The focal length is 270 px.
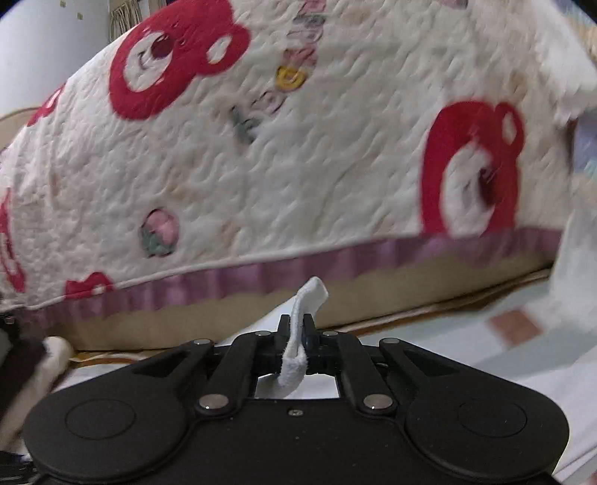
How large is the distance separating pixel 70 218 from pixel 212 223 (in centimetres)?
27.3

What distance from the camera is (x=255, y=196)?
0.32 meters

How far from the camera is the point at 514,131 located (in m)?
0.26

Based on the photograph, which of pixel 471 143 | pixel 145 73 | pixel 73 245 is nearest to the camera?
pixel 471 143

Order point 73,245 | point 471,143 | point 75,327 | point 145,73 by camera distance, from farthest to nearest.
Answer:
point 75,327, point 73,245, point 145,73, point 471,143

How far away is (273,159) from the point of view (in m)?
0.31

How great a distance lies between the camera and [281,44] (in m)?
0.26

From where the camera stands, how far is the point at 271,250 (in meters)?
0.34

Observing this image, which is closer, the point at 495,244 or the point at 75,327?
the point at 495,244

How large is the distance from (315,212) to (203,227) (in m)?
0.14

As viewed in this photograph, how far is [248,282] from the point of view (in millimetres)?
357

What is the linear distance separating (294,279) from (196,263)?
5.26 inches

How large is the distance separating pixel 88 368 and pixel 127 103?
478 mm

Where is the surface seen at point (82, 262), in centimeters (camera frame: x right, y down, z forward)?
(-35.9, 0.7, 37.1)

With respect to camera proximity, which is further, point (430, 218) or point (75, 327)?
point (75, 327)

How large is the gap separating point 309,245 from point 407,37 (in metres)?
0.29

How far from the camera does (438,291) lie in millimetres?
351

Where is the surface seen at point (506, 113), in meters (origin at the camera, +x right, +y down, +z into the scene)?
(0.275, -0.187, 0.246)

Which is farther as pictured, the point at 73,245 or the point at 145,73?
the point at 73,245

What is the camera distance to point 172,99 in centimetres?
28.9

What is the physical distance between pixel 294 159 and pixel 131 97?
25.5 centimetres

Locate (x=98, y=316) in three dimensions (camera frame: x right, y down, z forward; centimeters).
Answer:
(-34.6, 10.4, 39.3)

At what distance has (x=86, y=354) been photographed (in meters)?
0.44
